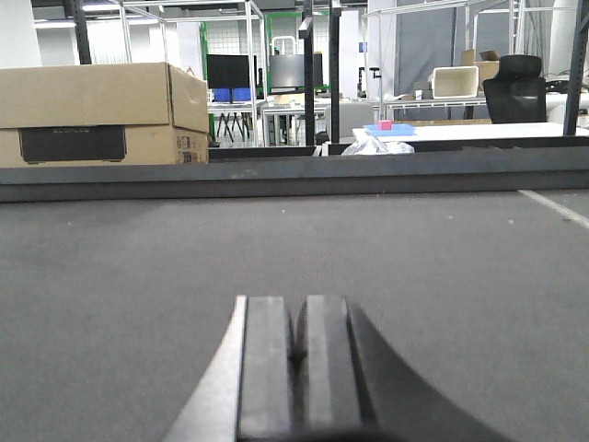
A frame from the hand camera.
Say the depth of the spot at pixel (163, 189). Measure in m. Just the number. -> 0.990
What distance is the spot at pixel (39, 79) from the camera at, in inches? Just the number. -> 38.3
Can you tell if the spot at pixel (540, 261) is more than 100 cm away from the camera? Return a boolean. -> False
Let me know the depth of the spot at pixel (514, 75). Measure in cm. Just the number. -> 268.0
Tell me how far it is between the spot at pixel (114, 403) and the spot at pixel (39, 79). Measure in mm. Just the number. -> 841
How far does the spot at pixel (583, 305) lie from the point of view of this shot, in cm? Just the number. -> 48.3
